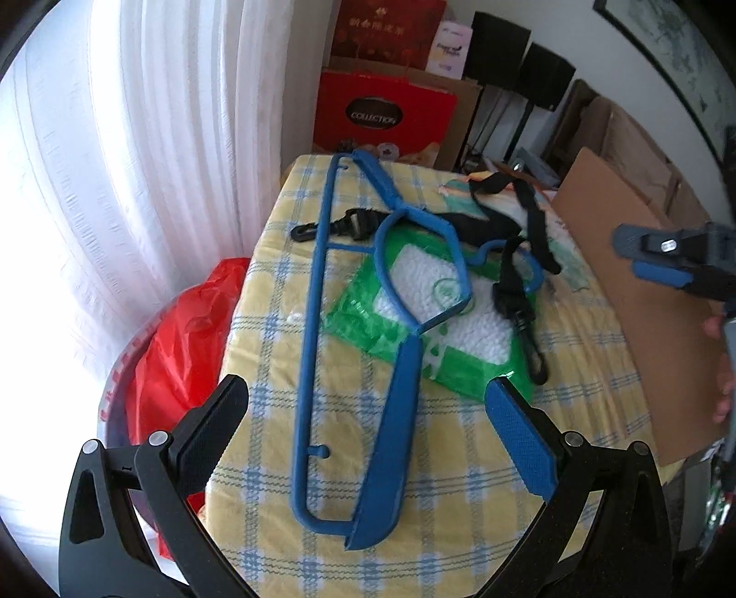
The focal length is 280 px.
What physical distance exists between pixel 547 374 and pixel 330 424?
5.39 inches

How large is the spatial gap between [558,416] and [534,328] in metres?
0.073

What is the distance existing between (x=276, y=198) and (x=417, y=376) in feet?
0.899

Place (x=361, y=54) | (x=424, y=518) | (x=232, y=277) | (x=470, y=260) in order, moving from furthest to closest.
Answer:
(x=361, y=54)
(x=232, y=277)
(x=470, y=260)
(x=424, y=518)

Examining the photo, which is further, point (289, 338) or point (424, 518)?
point (289, 338)

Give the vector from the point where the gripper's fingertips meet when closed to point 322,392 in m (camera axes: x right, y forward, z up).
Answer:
(-0.023, 0.017, -0.017)

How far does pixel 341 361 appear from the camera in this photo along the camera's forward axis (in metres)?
0.159

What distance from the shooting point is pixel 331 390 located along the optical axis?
0.487 feet

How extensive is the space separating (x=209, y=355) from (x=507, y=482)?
27.8 centimetres

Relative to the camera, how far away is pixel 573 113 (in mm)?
733

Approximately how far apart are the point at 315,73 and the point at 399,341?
0.419 metres

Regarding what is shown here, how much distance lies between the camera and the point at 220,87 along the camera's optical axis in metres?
0.184

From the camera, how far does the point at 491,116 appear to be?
85.7 centimetres

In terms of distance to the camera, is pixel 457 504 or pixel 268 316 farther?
pixel 268 316

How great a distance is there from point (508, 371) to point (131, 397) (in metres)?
0.364

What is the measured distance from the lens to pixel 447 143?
639mm

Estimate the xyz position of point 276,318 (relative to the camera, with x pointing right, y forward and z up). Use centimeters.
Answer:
(-5.5, 17.0, -1.3)

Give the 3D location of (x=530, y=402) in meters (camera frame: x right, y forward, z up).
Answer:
(0.108, 0.155, -0.070)

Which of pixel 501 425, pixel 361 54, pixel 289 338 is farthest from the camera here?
pixel 361 54

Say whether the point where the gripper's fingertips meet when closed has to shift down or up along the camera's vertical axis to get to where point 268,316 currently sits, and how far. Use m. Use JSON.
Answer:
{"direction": "up", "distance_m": 0.022}

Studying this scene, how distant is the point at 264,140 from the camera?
0.253 meters

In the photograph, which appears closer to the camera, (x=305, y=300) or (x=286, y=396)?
(x=286, y=396)

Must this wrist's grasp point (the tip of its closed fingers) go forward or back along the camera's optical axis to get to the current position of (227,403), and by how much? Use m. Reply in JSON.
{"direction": "back", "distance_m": 0.046}

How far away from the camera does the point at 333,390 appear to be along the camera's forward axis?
0.149 m

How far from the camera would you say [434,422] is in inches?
5.70

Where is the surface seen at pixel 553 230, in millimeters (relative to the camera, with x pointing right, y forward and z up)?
(238, 297, 85)

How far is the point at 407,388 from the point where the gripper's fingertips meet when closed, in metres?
0.024
